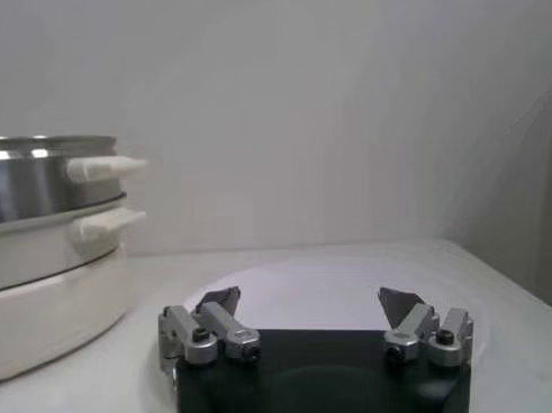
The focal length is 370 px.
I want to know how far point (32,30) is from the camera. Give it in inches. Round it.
about 27 inches
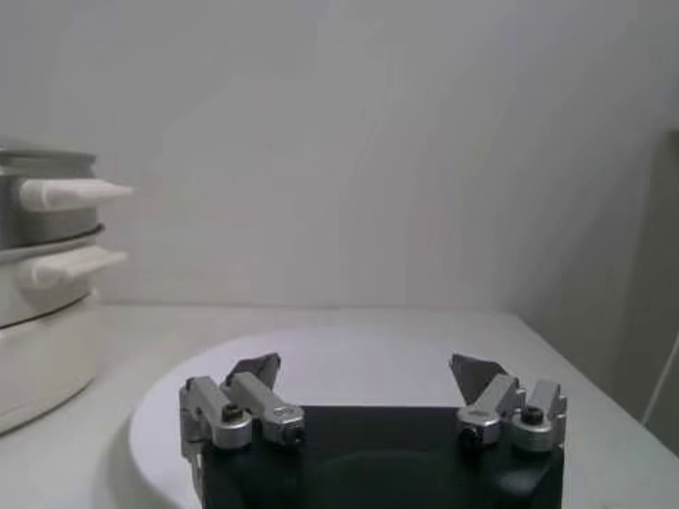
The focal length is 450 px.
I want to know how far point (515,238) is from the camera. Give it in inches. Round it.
about 26 inches
